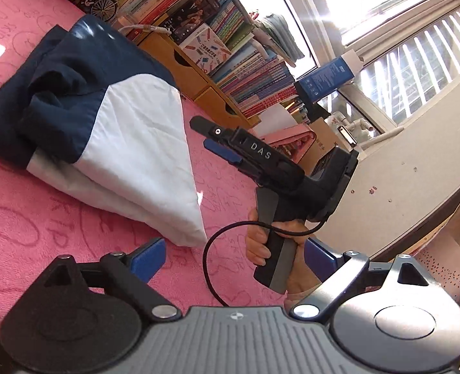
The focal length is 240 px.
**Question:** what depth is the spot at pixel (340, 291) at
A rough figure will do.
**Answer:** 3 inches

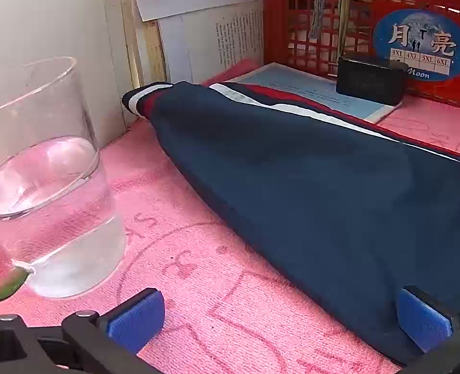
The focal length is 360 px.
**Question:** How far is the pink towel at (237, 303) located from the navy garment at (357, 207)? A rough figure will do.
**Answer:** 3 inches

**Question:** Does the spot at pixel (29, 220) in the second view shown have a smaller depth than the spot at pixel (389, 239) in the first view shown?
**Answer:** Yes

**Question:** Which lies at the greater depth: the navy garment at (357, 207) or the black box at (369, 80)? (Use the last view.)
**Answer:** The black box

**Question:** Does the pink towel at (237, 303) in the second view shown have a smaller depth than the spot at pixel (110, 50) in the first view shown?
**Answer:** Yes

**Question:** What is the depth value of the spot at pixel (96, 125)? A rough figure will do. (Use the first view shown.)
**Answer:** 6 inches

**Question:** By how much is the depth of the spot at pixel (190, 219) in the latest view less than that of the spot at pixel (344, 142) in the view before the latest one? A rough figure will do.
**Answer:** 24 inches

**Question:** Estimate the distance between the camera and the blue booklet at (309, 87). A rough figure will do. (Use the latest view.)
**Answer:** 14 inches

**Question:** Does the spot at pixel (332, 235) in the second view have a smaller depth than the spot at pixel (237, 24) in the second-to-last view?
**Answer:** Yes

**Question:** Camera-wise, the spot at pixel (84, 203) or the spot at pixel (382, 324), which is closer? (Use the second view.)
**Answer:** The spot at pixel (382, 324)

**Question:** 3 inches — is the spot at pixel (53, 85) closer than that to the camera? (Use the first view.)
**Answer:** No

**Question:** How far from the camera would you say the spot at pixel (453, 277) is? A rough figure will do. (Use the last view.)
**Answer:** 5 inches

